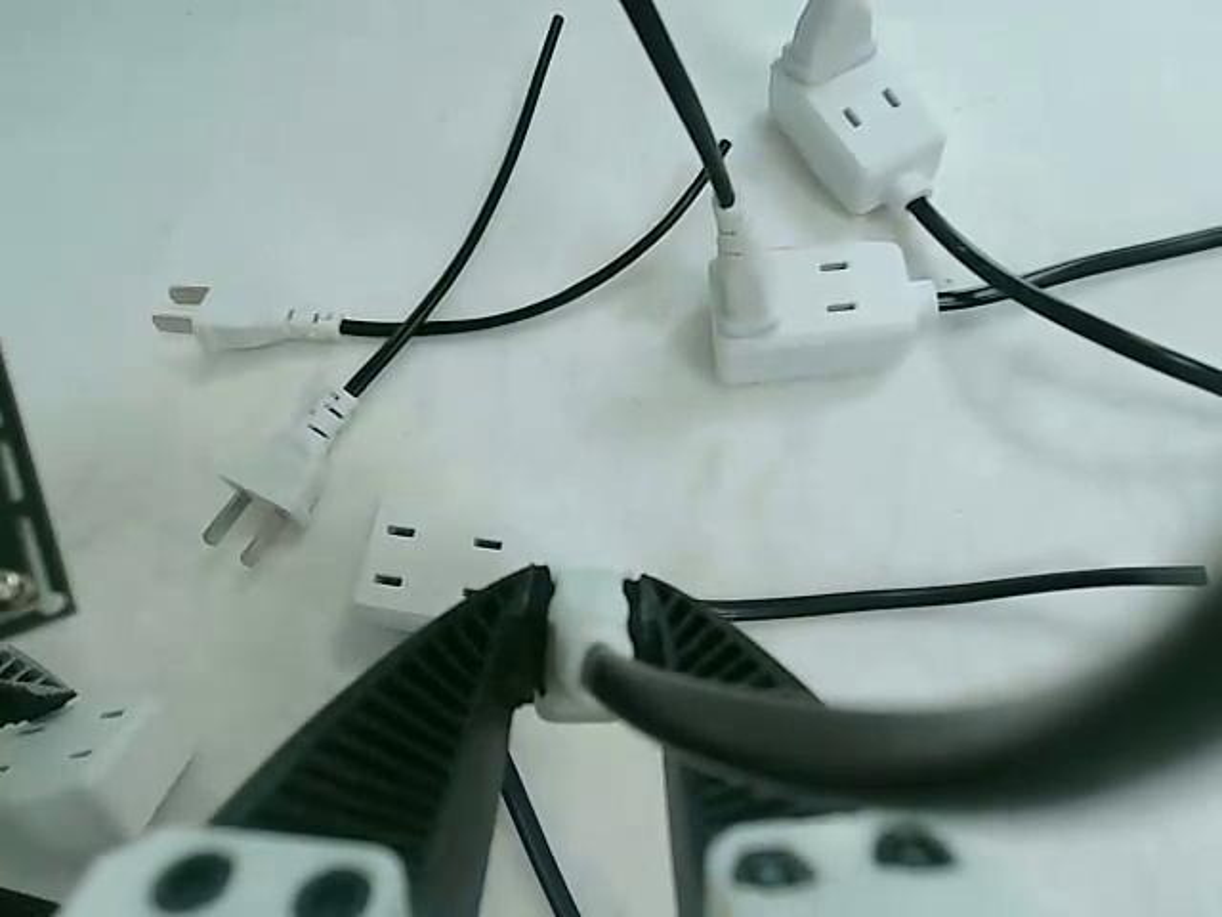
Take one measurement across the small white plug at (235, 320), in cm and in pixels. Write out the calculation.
Real span ≈ 5.7 cm
Endpoints: (153, 317), (338, 324)
Span in the image = √((338 − 153)² + (324 − 317)²) = 185 px
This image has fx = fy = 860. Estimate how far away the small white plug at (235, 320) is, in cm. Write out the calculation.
Distance from the camera = focal length × real span ÷ span in the image = 860 × 5.7 ÷ 185 = 26.5 cm
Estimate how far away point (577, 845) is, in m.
0.20
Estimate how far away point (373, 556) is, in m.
0.20
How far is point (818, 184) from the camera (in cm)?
25.4
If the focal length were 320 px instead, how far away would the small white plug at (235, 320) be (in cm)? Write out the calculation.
Distance from the camera = focal length × real span ÷ span in the image = 320 × 5.7 ÷ 185 = 9.9 cm
